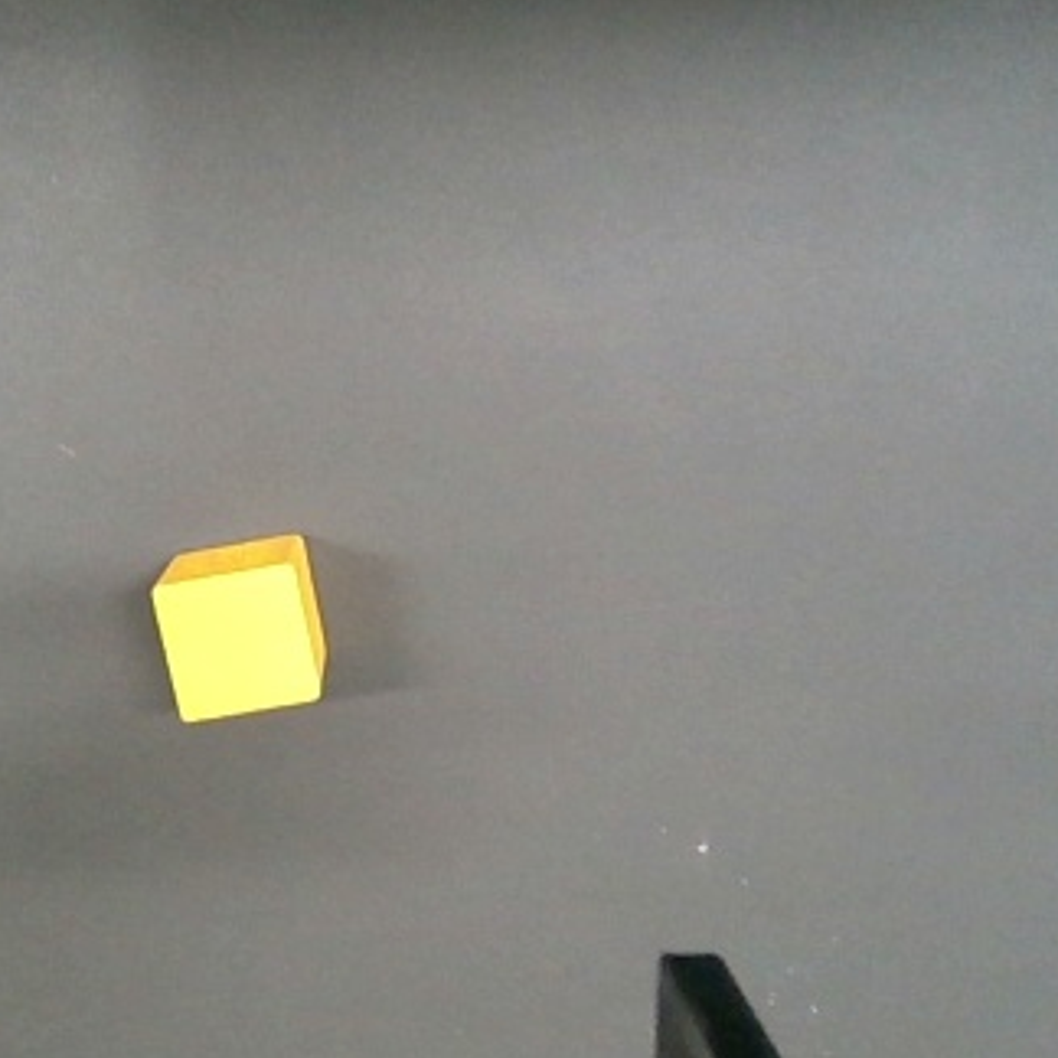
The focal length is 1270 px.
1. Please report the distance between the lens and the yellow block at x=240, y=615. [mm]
429mm
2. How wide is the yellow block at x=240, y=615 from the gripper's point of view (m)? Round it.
0.05m
